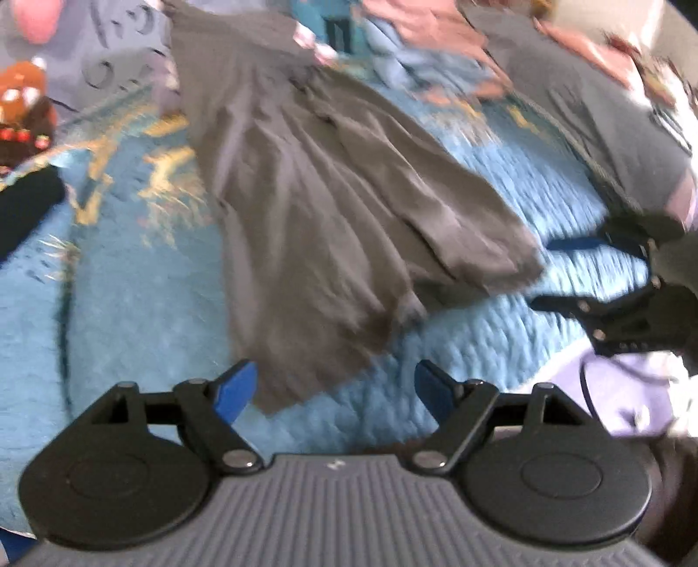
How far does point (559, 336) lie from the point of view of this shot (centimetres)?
It's about 24.9cm away.
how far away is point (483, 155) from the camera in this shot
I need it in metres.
I'd estimate 0.380m.
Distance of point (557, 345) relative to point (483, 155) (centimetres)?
Just about 26.8cm.
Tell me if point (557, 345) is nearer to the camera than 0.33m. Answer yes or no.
yes
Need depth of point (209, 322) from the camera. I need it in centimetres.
The depth is 24.9cm.
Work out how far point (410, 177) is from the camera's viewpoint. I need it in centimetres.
I'd estimate 30.6cm.
